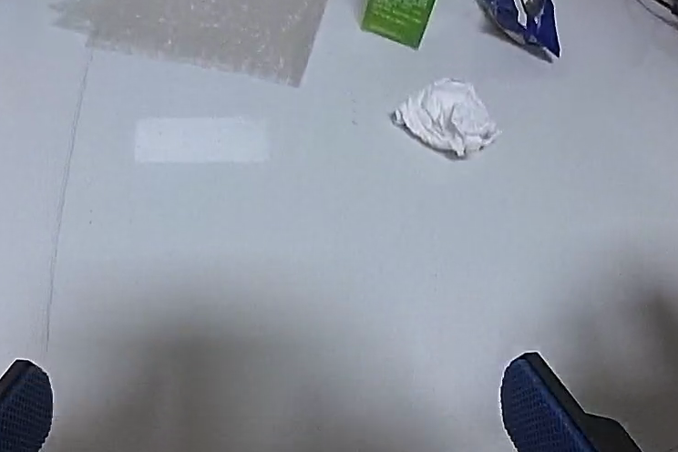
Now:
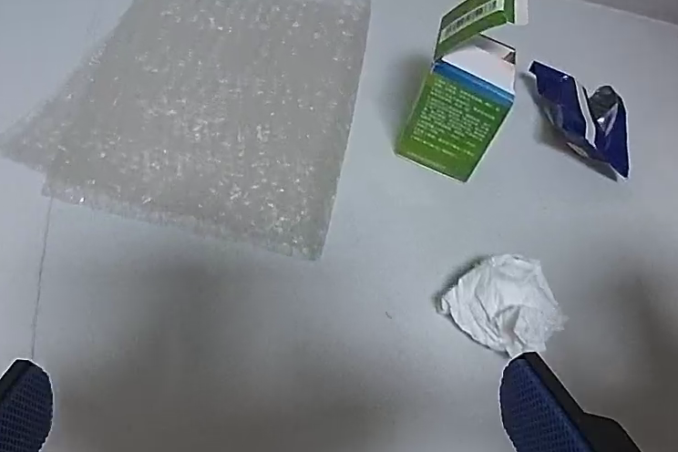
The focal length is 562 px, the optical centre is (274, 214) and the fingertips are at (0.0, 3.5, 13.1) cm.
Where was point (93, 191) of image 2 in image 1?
[125, 43]
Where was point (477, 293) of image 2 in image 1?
[423, 103]
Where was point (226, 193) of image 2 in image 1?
[227, 44]
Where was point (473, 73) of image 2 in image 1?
out of view
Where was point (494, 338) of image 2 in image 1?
[439, 137]
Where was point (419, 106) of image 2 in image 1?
out of view
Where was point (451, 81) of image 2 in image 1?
out of view
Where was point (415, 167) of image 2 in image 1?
[376, 37]
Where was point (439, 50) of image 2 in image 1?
out of view
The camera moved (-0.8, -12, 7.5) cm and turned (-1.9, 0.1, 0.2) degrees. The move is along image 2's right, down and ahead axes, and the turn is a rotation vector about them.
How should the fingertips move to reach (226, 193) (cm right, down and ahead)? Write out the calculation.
In image 1: (227, 44)
Lens distortion: small
Without the rotation = (227, 44) rotated by (1.9, -0.1, -0.2) degrees = (225, 24)
Parallax in y = 24 - 193 = -169 px
Pixels from centre = 24 - 214 = -190 px
Depth = (focal length * move down - pixels from centre * move ahead) / parallax = (562 * (-12) - (-190) * 7.5) / (-169) = (-6744 - (-1425)) / (-169) = -5319 / (-169) = 31.5 cm
Right of the camera = (x - centre x) * depth / focal length = (226 - 274) * 31.5 / 562 = -2.7 cm
Down from the camera = (y - centre y) * depth / focal length = (193 - 214) * 31.5 / 562 = -1.2 cm
Offset = (right, down, depth) - fingertips = (-2.7, -1.2, 31.5) - (0.0, 3.5, 13.1) = (-2.7, -4.7, 18.4) cm
Between the fingers? no
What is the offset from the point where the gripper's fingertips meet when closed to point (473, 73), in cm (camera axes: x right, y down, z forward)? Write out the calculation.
In image 1: out of view, so can't triangulate
Estimated depth ≈ 27.1 cm
Right of the camera ≈ 10.3 cm
Down from the camera ≈ -7.3 cm
Offset = (right, down, depth) - fingertips = (10.3, -7.3, 27.1) - (0.0, 3.5, 13.1) = (10.3, -10.8, 14.0) cm
Between the fingers? no
